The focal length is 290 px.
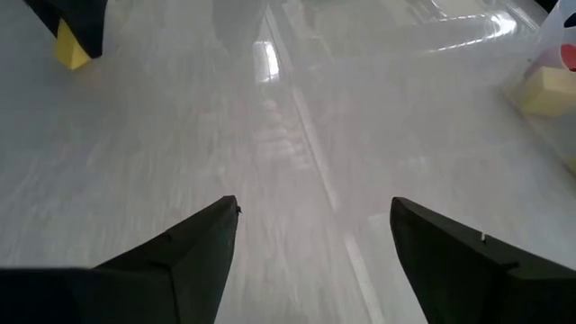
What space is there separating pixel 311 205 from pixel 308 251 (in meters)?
0.036

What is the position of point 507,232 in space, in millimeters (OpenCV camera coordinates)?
(169, 54, 222)

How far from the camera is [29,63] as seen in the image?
0.311m

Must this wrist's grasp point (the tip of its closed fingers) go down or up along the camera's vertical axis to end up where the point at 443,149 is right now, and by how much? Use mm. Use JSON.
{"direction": "up", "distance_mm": 29}

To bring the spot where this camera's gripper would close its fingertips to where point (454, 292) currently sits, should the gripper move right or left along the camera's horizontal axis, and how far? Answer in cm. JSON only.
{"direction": "right", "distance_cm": 3.3}

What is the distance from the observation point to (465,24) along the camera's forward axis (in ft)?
1.149

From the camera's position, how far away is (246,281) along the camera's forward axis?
204mm

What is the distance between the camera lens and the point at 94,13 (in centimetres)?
23.0

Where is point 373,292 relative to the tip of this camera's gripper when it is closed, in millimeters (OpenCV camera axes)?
(48, 71, 92)

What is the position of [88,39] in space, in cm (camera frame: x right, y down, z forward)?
(-18.6, -11.5, 27.1)

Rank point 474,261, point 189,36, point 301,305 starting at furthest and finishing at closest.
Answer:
point 189,36 → point 301,305 → point 474,261

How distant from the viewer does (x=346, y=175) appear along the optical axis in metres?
0.246

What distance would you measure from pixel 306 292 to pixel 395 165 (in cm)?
12.9

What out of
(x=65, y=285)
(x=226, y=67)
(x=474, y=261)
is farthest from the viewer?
(x=226, y=67)

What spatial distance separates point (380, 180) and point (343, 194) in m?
0.035

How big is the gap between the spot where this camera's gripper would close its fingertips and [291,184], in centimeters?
13.3

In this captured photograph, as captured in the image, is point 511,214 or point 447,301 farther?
point 511,214

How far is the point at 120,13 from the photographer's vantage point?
0.357 meters

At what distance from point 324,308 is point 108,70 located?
310 mm

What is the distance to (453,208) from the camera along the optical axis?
232mm

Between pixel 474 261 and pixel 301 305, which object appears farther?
pixel 301 305

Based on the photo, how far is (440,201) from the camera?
0.235m

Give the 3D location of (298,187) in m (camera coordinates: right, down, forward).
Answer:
(0.009, 0.021, 0.240)

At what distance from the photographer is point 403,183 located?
0.797 ft

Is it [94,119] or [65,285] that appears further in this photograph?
[94,119]

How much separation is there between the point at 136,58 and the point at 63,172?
14.3 centimetres

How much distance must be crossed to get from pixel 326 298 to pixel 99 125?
0.815 ft
